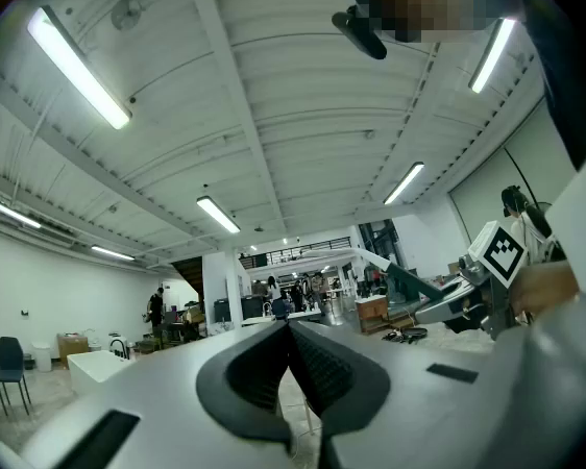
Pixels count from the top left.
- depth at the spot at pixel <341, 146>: 6.4 feet
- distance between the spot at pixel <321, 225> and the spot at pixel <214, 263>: 11.4 feet
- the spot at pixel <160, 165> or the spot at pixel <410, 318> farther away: The spot at pixel <410, 318>
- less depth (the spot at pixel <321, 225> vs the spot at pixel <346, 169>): The spot at pixel <346, 169>
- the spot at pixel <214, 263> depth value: 15.1 feet
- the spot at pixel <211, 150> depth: 5.3 feet
